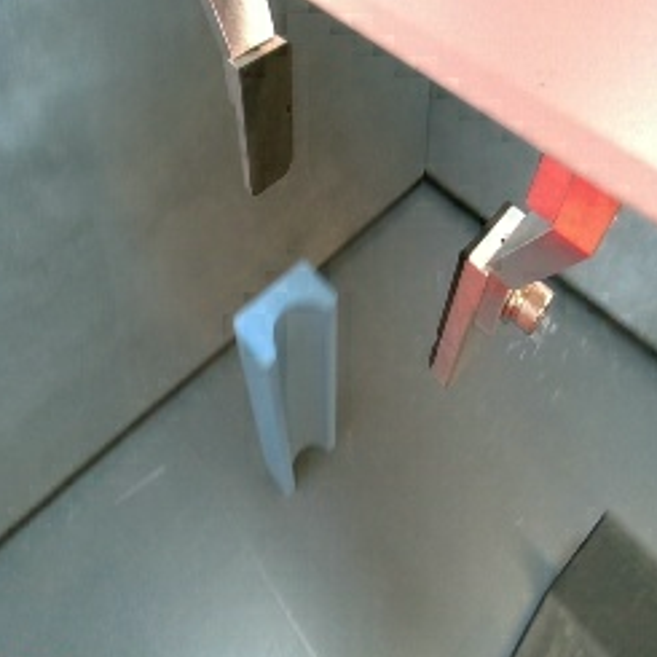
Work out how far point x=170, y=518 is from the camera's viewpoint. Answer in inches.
9.2
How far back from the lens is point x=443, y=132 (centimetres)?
35.3
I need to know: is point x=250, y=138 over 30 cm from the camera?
No.
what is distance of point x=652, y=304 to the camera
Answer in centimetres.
27.2
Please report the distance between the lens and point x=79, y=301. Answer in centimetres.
23.6
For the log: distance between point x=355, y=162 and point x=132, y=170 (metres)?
0.159
